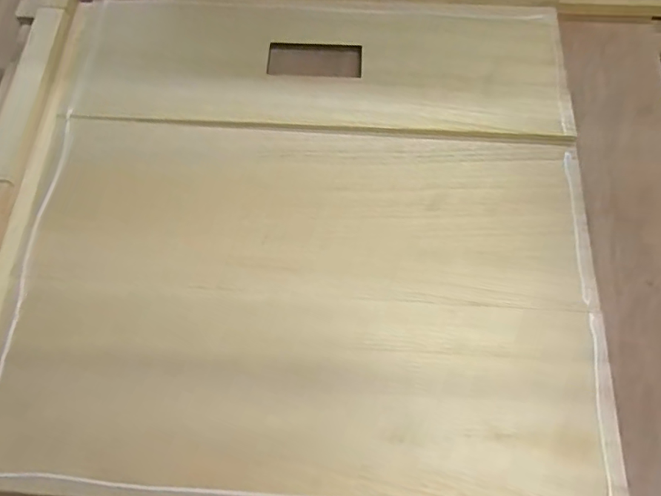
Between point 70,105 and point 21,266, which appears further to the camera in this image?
point 70,105

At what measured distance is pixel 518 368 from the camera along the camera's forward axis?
13.36 inches

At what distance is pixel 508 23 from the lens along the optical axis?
17.90 inches

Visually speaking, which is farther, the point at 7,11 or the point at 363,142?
the point at 7,11

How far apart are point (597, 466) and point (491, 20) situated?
0.392m

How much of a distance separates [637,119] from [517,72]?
114 millimetres

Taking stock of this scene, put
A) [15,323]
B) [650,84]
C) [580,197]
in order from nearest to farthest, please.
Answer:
1. [15,323]
2. [580,197]
3. [650,84]

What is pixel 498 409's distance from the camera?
0.327m

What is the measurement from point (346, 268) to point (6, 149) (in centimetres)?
31.0

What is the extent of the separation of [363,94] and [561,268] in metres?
0.225

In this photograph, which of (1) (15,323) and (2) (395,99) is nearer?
(1) (15,323)

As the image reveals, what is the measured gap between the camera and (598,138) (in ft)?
1.392

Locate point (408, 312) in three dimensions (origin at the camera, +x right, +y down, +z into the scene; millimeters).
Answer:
(59, 49, 353)

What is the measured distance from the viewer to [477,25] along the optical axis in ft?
1.488

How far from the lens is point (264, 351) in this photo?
349mm

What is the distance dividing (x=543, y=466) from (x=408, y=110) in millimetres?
302

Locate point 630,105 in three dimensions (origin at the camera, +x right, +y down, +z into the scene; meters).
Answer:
(0.272, -0.129, 0.439)

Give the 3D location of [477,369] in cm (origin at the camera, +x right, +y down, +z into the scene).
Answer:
(10.6, 8.8, 33.7)

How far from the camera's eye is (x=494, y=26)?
1.491 feet

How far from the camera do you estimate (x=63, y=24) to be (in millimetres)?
442

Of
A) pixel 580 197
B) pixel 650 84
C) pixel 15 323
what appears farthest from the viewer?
pixel 650 84

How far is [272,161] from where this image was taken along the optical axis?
1.293 feet

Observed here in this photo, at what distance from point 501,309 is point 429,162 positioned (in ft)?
0.451
